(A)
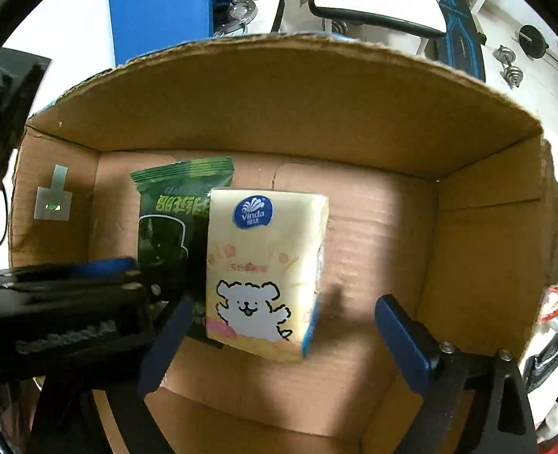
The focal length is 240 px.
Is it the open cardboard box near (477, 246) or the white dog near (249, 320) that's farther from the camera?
The white dog.
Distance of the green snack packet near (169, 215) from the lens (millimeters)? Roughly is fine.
Roughly 137 mm.
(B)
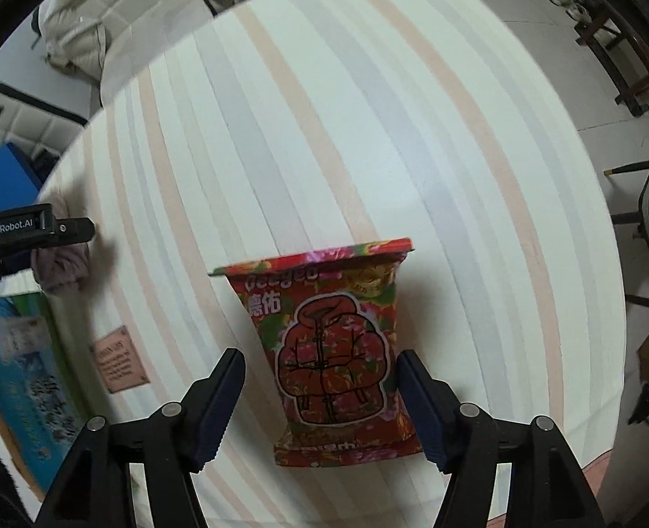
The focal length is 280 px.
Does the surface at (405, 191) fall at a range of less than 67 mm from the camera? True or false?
False.
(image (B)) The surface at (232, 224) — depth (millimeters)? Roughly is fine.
Roughly 140 mm.
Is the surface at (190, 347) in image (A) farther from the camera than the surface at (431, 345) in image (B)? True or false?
True.
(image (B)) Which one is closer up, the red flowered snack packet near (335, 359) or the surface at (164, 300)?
The red flowered snack packet near (335, 359).
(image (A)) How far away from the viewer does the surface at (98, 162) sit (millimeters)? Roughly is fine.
Roughly 190 mm.
